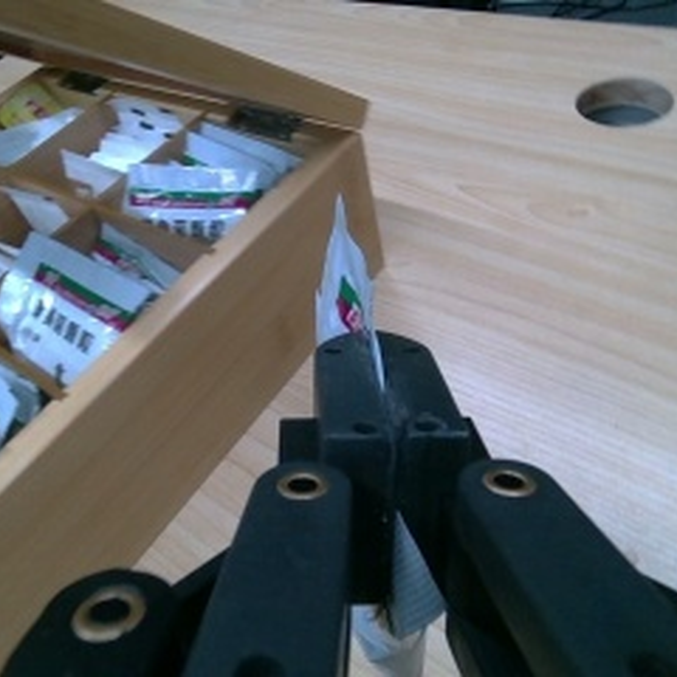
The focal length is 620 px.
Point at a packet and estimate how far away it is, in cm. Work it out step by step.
Position in the image: (193, 201)
Endpoints: (190, 234), (195, 166)
Apparent size = √((195 - 190)² + (234 - 166)²) = 68 px
Physical size ≈ 2.8 cm
Distance = focal length × physical size / apparent size = 620 × 2.8 / 68 = 25.5 cm
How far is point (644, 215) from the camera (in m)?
0.28
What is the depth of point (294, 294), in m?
0.24
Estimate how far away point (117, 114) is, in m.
0.31
